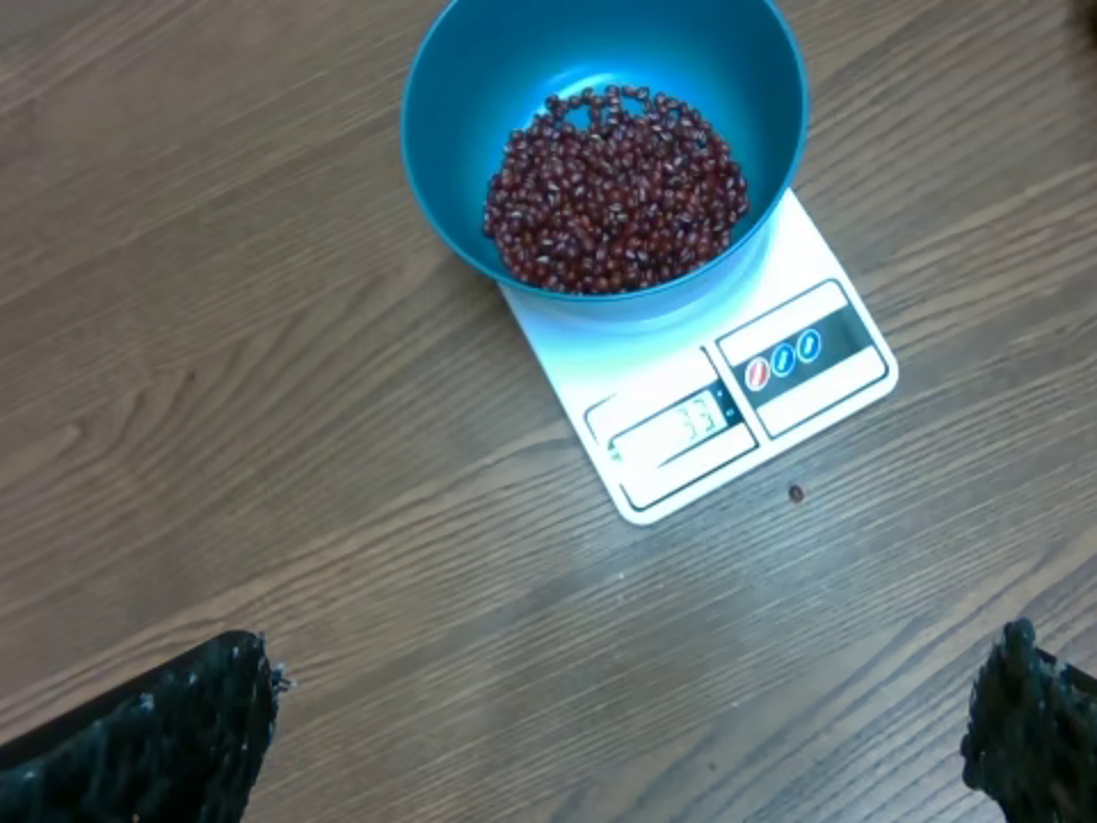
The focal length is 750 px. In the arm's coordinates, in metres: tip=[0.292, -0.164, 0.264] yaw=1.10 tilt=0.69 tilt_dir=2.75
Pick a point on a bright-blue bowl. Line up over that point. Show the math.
Bright-blue bowl: pixel (513, 53)
Going straight down, the gripper lands at: (668, 614)
Gap right in the image ≈ -0.074 m
Gap up in the image ≈ 0.260 m
Image right, in the arm's axes = (cos(yaw), sin(yaw)) = (cos(1.10), sin(1.10)) = (0.454, 0.891)
Image up, in the arm's axes = (-sin(yaw), cos(yaw)) = (-0.891, 0.454)
Move = gap right × image right + gap up × image up = -0.074 × (0.454, 0.891) + 0.260 × (-0.891, 0.454) = (-0.265, 0.052) m
Target = tip + move = (0.292, -0.164) + (-0.265, 0.052) = (0.027, -0.112) m
Distance to move = √((-0.265)² + 0.052²) = 0.270 m
Already lined up (within 0.02 m)? 0.270 ≥ 0.02, so no
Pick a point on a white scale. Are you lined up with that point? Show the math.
White scale: pixel (702, 378)
Going straight down, the gripper lands at: (668, 614)
Gap right in the image ≈ 0.016 m
Gap up in the image ≈ 0.111 m
Image right, in the arm's axes = (cos(yaw), sin(yaw)) = (cos(1.10), sin(1.10)) = (0.454, 0.891)
Image up, in the arm's axes = (-sin(yaw), cos(yaw)) = (-0.891, 0.454)
Move = gap right × image right + gap up × image up = 0.016 × (0.454, 0.891) + 0.111 × (-0.891, 0.454) = (-0.092, 0.065) m
Target = tip + move = (0.292, -0.164) + (-0.092, 0.065) = (0.200, -0.099) m
Distance to move = √((-0.092)² + 0.065²) = 0.113 m
Lined up (within 0.02 m)? 0.113 ≥ 0.02, so no
